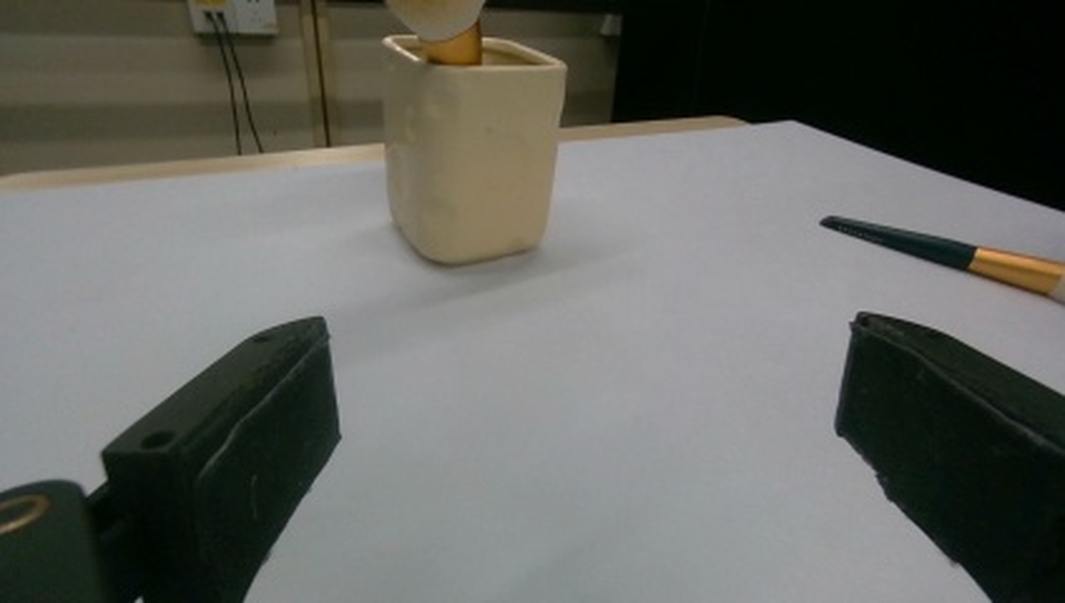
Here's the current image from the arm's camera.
### Along the horizontal axis of the image, is the gold ferrule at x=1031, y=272 left or right of the cup?
right

### Considering only width, is the cup narrow enough to pass between fingers opened to 200 mm? True or false?
True.

### Ignoring left and right, is the cup up or down from the gold ferrule in the picture?
up

